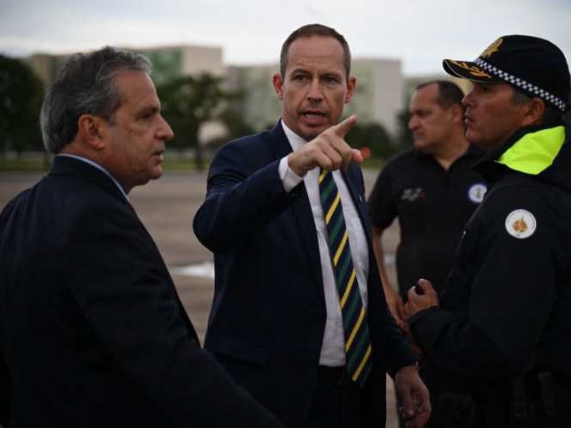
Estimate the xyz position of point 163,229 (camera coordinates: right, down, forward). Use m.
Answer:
(-2.83, 0.37, 17.19)

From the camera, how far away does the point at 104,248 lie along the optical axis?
6.08 feet

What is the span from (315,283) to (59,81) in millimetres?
1104

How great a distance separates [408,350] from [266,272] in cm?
77

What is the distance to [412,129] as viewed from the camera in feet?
15.9

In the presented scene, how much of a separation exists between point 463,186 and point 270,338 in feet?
7.81

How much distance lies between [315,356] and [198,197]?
25623 millimetres

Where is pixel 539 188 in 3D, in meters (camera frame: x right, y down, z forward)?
(0.81, -0.08, 2.34)

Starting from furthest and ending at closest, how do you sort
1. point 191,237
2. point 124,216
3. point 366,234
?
point 191,237 > point 366,234 > point 124,216

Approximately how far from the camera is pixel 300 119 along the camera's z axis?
9.45 ft

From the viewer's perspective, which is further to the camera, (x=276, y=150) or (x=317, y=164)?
(x=276, y=150)

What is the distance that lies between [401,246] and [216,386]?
3059mm

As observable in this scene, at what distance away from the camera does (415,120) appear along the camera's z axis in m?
4.85

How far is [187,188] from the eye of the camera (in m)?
34.0

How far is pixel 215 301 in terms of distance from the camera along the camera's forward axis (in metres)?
2.74

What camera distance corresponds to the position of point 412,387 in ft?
9.69

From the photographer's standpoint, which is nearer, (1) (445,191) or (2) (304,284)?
(2) (304,284)

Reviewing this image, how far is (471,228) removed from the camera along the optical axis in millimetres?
2438

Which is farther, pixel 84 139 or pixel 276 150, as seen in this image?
pixel 276 150

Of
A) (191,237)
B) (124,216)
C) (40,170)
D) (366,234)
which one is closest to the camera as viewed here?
(124,216)

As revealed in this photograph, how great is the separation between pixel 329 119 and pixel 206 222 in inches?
29.9

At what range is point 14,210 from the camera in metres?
2.12

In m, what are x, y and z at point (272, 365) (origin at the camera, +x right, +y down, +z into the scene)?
(-0.05, 0.53, 2.59)
